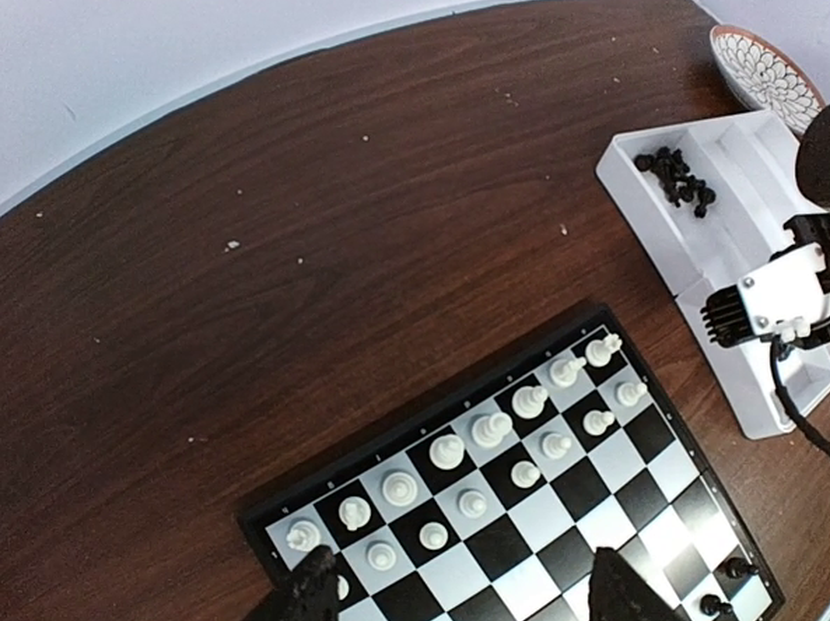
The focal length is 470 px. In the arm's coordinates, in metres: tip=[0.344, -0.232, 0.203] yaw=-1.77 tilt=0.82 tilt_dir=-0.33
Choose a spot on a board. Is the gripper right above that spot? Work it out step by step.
Board: pixel (636, 490)
Going straight down, the gripper lands at: (422, 535)
Error right in the image ≈ 0.137 m
Error up in the image ≈ 0.024 m
Image right, in the arm's axes = (cos(yaw), sin(yaw)) = (cos(-1.77), sin(-1.77)) = (-0.198, -0.980)
Image up, in the arm's axes = (-sin(yaw), cos(yaw)) = (0.980, -0.198)
Move = error right · image right + error up · image up = 0.137 · (-0.198, -0.980) + 0.024 · (0.980, -0.198) = (-0.004, -0.139) m
Goal = tip + move = (0.344, -0.232) + (-0.004, -0.139) = (0.340, -0.371) m
Distance to move = √((-0.004)² + (-0.139)²) = 0.139 m
Lined up (within 0.02 m)? 0.139 ≥ 0.02, so no
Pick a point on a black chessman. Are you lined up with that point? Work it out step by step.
Black chessman: pixel (710, 604)
Going straight down, the gripper lands at: (422, 535)
Error right in the image ≈ 0.195 m
Error up in the image ≈ -0.064 m
Image right, in the arm's axes = (cos(yaw), sin(yaw)) = (cos(-1.77), sin(-1.77)) = (-0.198, -0.980)
Image up, in the arm's axes = (-sin(yaw), cos(yaw)) = (0.980, -0.198)
Move = error right · image right + error up · image up = 0.195 · (-0.198, -0.980) + (-0.064) · (0.980, -0.198) = (-0.101, -0.178) m
Goal = tip + move = (0.344, -0.232) + (-0.101, -0.178) = (0.243, -0.410) m
Distance to move = √((-0.101)² + (-0.178)²) = 0.205 m
Lined up (within 0.02 m)? 0.205 ≥ 0.02, so no
